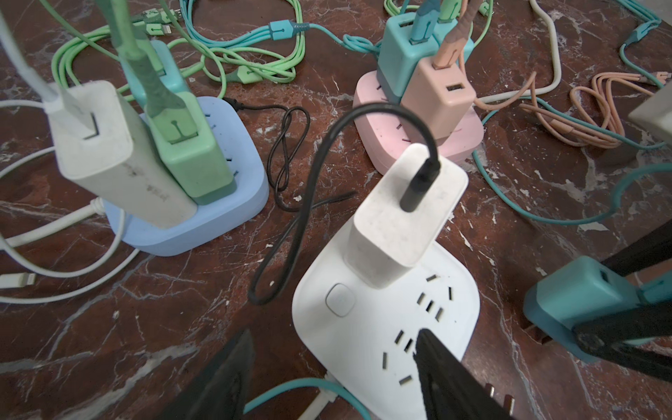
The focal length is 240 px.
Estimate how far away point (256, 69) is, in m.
0.224
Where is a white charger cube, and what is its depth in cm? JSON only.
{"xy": [390, 239], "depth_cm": 9.5}
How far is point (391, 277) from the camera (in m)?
0.111
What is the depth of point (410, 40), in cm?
16.0
